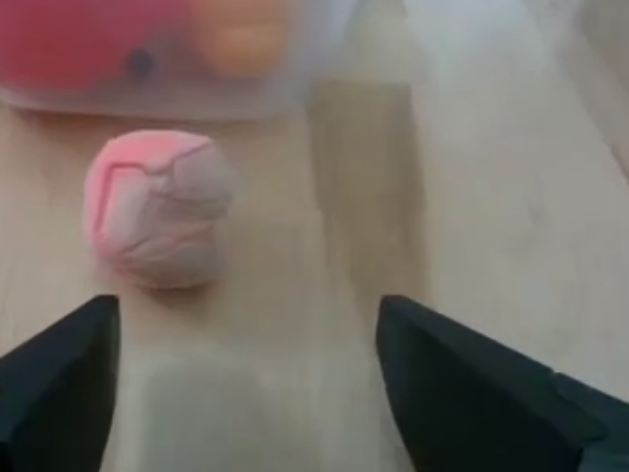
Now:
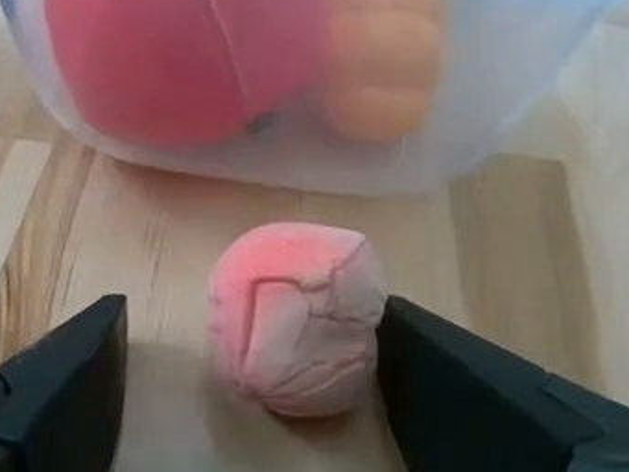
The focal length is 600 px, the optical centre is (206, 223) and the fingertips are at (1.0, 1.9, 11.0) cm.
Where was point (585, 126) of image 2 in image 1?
[431, 54]
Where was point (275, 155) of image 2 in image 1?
[158, 94]
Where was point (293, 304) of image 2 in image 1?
[139, 185]
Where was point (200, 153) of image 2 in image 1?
[86, 95]
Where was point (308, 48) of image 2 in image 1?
out of view
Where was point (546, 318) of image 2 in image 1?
[387, 213]
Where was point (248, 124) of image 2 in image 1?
[124, 64]
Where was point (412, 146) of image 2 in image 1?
[274, 76]
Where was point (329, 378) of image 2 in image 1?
[170, 249]
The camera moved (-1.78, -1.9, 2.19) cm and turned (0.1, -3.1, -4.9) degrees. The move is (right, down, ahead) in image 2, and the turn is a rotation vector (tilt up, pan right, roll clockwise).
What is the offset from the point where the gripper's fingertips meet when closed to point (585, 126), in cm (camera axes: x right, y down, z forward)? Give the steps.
In image 1: (431, 54)
Lens distortion: small
Without the rotation = (431, 54) rotated by (-0.1, 3.1, 4.9) degrees = (483, 73)
Parallax in x = 483 - 585 = -102 px
Pixels from centre = 483 - 206 = 277 px
Depth = (focal length * move right - pixels from centre * move ahead) / parallax = (600 * (-1.78) - 277 * 2.19) / (-102) = (-1068 - 606.63) / (-102) = -1674.63 / (-102) = 16.4 cm
Right of the camera ~ 10.5 cm
Down from the camera ~ -2.7 cm
Offset = (right, down, depth) - fingertips = (10.5, -2.7, 16.4) - (1.0, 1.9, 11.0) = (9.5, -4.6, 5.4) cm
If I closed now, would that point be between the fingertips? no
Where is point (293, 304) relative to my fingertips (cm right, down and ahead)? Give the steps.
In image 1: (139, 185)
Lens distortion: small
Without the rotation = (139, 185) rotated by (-0.1, 3.1, 4.9) degrees = (175, 182)
Parallax in y = 182 - 304 = -122 px
Pixels from centre = 182 - 223 = -41 px
Depth = (focal length * move down - pixels from centre * move ahead) / parallax = (600 * (-1.9) - (-41) * 2.19) / (-122) = (-1140 - (-89.79)) / (-122) = -1050.21 / (-122) = 8.6 cm
Right of the camera = (x - centre x) * depth / focal length = (293 - 206) * 8.6 / 600 = 1.2 cm
Down from the camera = (y - centre y) * depth / focal length = (304 - 223) * 8.6 / 600 = 1.2 cm
Offset = (right, down, depth) - fingertips = (1.2, 1.2, 8.6) - (1.0, 1.9, 11.0) = (0.2, -0.7, -2.4) cm
If I closed now, would that point be between the fingertips? maybe
